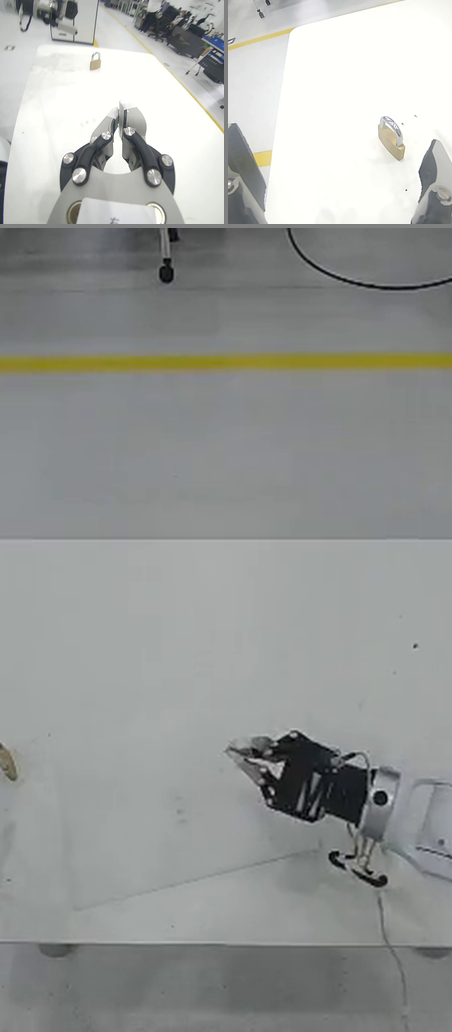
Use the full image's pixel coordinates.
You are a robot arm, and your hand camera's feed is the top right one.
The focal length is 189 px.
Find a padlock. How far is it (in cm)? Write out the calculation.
Pixel: (391, 139)
Endpoints: (380, 120), (404, 154)
Size in pixels = √((404 − 380)² + (154 − 120)²) = 42 px
Physical size ≈ 5.0 cm
Depth = focal length × physical size ÷ size in pixels = 189 × 5.0 ÷ 42 = 22.5 cm
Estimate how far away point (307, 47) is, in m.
0.411
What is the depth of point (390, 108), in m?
0.281
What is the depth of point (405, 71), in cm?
31.5
